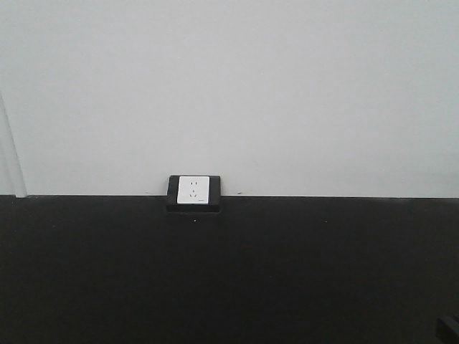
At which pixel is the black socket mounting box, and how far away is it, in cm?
(185, 193), 97.0 cm
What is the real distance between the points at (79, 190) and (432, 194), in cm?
104.8
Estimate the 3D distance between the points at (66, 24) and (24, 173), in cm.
44.1
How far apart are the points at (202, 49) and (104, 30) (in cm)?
24.2
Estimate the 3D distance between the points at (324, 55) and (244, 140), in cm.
30.0
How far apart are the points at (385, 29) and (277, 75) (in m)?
0.280
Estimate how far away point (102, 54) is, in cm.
89.0
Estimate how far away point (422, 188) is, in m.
1.037
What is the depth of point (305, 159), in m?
0.999
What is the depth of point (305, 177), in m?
1.023
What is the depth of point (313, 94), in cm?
92.4
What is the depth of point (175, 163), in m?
1.010
